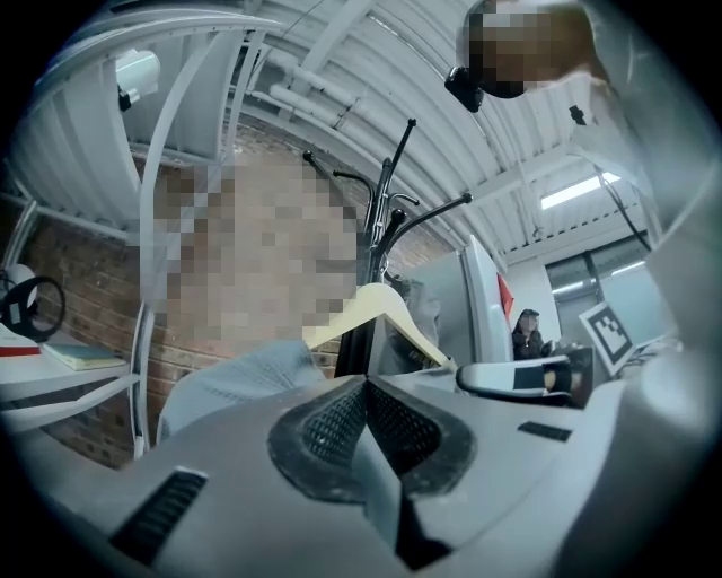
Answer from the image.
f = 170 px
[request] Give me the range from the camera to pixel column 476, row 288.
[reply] about 42.1 centimetres
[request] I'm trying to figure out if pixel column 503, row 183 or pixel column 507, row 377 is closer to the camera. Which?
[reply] pixel column 507, row 377
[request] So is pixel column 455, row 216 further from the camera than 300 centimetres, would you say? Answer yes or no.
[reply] no
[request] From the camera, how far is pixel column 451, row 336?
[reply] about 45.2 centimetres
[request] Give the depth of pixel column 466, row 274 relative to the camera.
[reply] about 46.1 centimetres
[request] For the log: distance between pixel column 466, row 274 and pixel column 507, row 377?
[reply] about 41.5 centimetres
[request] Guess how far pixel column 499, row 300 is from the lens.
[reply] about 49.8 centimetres
